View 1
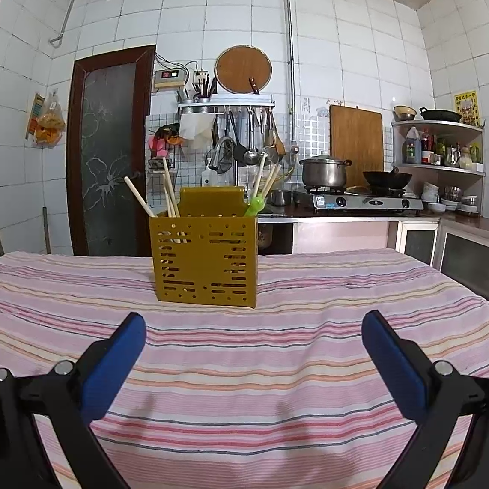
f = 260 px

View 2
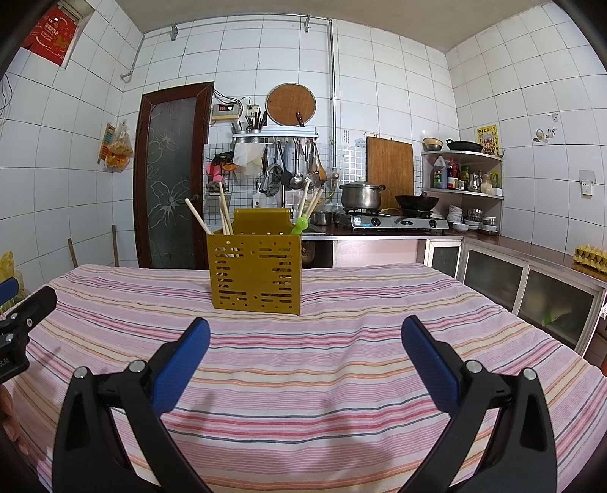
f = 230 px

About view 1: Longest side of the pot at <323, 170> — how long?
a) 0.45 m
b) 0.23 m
b
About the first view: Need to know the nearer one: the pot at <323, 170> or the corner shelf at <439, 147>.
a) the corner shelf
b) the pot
b
